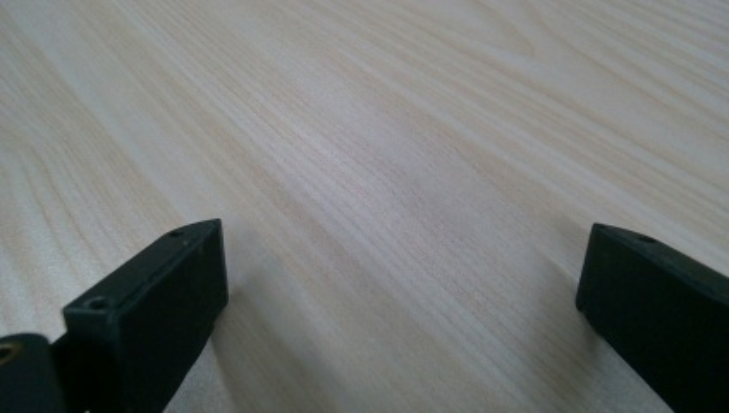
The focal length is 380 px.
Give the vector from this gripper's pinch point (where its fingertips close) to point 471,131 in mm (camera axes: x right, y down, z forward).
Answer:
(27, -31, 11)

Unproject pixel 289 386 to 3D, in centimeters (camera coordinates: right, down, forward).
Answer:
(-1.8, 4.3, 8.9)

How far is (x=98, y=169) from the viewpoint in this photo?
0.382 feet

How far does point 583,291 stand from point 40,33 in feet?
0.684

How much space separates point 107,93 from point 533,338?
0.157 meters

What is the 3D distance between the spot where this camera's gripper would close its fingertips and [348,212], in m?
0.014

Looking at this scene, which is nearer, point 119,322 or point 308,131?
point 119,322

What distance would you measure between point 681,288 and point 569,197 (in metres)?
0.054

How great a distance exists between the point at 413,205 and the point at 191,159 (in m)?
0.071

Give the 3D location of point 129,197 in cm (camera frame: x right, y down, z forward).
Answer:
(-7.1, -0.3, 11.2)

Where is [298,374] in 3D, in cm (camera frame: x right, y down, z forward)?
(-1.6, 4.1, 9.0)

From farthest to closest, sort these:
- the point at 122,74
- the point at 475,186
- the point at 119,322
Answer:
1. the point at 122,74
2. the point at 475,186
3. the point at 119,322

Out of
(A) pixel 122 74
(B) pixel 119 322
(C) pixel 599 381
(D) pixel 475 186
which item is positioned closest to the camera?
(B) pixel 119 322

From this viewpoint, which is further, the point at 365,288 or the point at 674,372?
the point at 365,288

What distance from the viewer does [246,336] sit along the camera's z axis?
94 mm

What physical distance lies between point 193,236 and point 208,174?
5.3cm

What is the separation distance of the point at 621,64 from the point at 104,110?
187 millimetres

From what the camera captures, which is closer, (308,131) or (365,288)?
(365,288)

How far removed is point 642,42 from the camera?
14.3 cm

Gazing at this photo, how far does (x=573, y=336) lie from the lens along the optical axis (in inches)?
3.71

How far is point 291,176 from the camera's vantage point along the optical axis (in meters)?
0.115

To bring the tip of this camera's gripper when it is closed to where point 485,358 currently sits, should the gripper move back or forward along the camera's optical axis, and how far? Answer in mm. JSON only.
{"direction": "back", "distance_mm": 21}

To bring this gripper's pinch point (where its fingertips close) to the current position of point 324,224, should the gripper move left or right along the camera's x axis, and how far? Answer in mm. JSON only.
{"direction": "left", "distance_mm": 20}

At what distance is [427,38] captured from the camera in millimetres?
144

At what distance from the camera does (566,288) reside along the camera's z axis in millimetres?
100

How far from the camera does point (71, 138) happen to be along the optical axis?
0.122 metres

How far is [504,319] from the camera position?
0.096 meters
